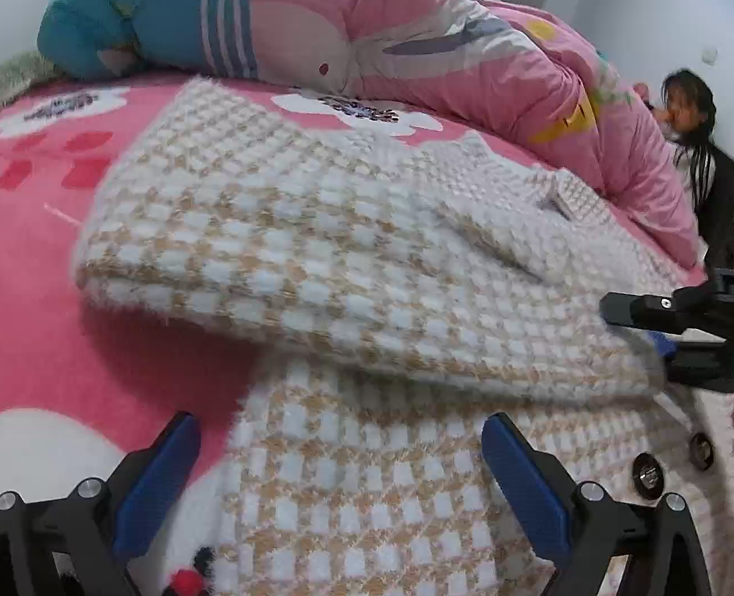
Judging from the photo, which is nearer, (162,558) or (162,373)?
(162,558)

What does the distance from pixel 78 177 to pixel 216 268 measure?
0.651 feet

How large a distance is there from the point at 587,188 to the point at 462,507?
43.1 centimetres

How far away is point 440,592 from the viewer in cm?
6.9

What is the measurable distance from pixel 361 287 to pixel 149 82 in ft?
1.83

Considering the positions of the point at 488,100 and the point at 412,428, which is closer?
the point at 412,428

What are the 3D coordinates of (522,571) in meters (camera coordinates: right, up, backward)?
(0.051, -0.083, -0.074)

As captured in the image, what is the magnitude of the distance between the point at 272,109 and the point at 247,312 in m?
0.37

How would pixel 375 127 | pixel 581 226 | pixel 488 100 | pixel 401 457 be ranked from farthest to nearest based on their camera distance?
1. pixel 488 100
2. pixel 375 127
3. pixel 581 226
4. pixel 401 457

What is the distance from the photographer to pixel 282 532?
0.07 m

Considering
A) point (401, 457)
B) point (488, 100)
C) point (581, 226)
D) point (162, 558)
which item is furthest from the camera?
point (488, 100)

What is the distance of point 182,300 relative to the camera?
89 millimetres

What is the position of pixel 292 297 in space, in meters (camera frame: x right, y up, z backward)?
(-0.021, 0.000, -0.097)

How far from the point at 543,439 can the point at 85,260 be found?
0.17 metres

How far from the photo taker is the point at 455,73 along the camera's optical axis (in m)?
0.48

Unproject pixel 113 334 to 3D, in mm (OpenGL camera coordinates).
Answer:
(-97, -13, -106)

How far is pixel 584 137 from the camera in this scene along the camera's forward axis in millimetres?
503

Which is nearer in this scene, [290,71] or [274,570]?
[274,570]

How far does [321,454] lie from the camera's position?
8.9 cm

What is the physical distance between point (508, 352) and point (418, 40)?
55.1 centimetres

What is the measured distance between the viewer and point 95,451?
0.07m

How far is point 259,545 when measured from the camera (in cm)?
6.6

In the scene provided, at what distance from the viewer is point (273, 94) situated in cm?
42.1
